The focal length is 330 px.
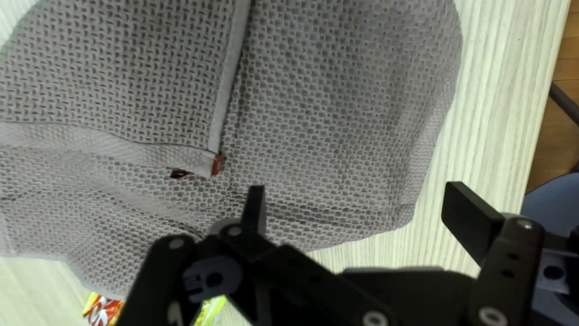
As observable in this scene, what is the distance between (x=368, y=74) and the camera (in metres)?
0.195

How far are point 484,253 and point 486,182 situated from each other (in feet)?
0.545

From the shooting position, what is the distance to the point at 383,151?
0.222 meters

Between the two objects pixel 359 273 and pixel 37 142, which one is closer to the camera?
pixel 359 273

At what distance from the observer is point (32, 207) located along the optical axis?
257 mm

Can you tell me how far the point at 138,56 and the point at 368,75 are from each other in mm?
131

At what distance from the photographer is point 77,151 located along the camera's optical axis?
0.222 m

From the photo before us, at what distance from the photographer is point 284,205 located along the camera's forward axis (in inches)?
9.21

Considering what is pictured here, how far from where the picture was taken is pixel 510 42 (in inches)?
8.59

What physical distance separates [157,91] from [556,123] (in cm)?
120.4

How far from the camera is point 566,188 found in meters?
0.623

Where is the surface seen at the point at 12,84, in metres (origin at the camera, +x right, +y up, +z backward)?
(-0.160, 0.042, -0.188)

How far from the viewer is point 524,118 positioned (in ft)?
0.793

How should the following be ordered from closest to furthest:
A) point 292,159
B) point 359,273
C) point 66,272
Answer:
point 359,273, point 292,159, point 66,272

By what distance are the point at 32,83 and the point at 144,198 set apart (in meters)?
0.095

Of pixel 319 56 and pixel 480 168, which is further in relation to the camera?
pixel 480 168

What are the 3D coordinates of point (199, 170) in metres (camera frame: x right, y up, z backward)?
(-0.060, -0.008, -0.215)

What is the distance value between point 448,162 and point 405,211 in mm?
53

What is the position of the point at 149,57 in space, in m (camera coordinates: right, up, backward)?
(-0.081, 0.057, -0.186)

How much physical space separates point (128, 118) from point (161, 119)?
20 millimetres

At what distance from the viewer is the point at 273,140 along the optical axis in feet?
0.703

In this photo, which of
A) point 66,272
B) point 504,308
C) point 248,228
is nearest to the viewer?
point 504,308

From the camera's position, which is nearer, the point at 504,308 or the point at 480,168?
the point at 504,308
